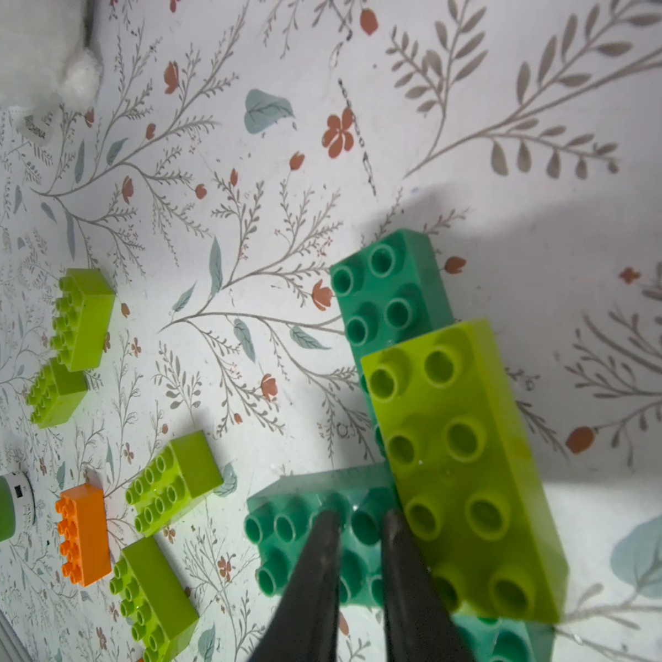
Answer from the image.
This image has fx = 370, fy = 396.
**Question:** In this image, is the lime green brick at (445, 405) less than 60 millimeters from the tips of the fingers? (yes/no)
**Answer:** Yes

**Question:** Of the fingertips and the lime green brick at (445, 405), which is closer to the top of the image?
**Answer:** The lime green brick at (445, 405)

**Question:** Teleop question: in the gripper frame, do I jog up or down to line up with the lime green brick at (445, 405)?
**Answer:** Up

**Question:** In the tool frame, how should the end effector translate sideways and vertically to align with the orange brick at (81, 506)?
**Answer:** 22.0 centimeters to the left, 15.8 centimeters down

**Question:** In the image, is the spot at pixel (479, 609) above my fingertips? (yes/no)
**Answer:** No

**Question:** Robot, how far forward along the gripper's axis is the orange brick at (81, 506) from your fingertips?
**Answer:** ~13.3 centimeters

